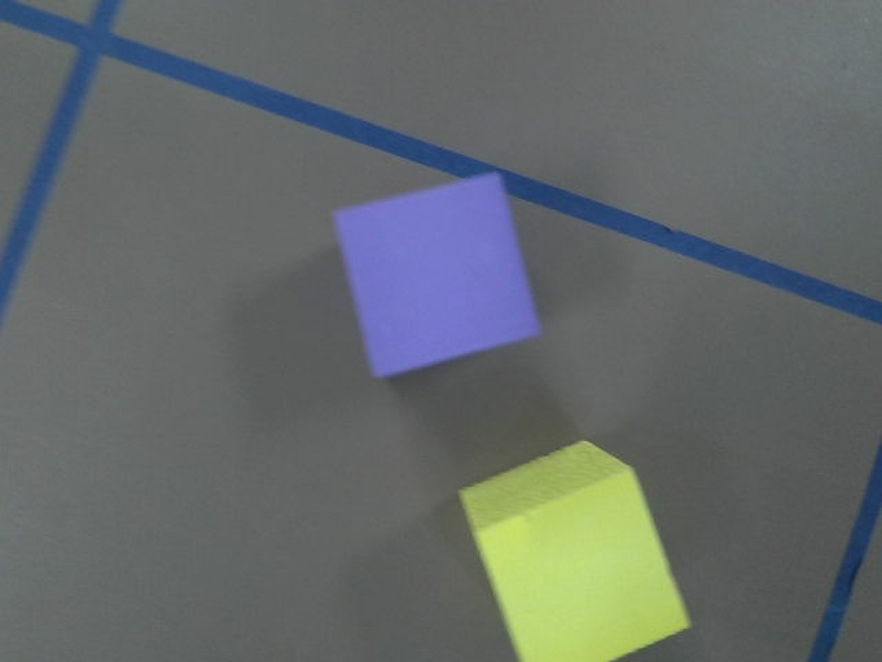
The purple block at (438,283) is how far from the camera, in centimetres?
Approximately 21.3 centimetres.
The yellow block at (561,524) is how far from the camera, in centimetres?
Approximately 21.4 centimetres.
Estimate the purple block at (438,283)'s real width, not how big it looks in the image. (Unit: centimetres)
Approximately 5.7 centimetres.
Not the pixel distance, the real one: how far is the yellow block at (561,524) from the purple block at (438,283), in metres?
Approximately 0.091 metres.
